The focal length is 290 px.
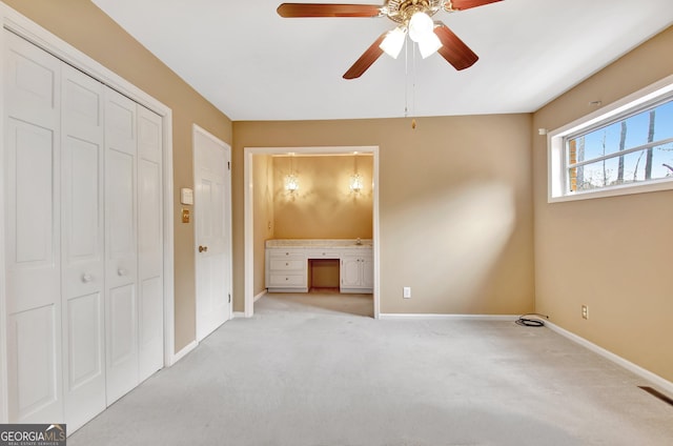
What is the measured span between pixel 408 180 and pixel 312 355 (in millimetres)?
2320

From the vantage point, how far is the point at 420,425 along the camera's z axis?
173 cm

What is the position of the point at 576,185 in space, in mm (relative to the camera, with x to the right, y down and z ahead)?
(2529, -393, 3061)

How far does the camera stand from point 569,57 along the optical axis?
2354 mm

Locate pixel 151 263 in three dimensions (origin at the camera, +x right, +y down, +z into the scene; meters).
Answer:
(-1.45, 0.32, 2.29)

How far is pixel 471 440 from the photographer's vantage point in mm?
1605

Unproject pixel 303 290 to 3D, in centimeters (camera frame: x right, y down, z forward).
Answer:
(-59, 121, 517)

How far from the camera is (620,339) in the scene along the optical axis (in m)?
2.42

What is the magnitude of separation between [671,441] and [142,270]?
11.3ft

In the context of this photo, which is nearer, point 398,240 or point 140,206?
point 140,206

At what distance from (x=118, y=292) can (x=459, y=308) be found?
11.5 feet

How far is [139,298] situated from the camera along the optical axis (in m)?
2.15

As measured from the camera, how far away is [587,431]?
1664 mm

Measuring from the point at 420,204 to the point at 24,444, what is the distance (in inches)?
144

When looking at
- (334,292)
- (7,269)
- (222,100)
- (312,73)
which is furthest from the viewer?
(334,292)

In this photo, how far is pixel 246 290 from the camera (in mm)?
3795

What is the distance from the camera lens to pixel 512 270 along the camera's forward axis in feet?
11.8

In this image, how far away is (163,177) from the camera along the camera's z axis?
2434 millimetres

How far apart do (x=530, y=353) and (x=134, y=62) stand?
4.05 m

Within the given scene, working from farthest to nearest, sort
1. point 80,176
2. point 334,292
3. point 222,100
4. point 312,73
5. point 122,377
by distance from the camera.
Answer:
point 334,292 → point 222,100 → point 312,73 → point 122,377 → point 80,176

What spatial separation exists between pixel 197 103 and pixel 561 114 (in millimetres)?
3801

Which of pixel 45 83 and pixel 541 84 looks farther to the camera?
pixel 541 84

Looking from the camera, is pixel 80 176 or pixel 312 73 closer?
pixel 80 176
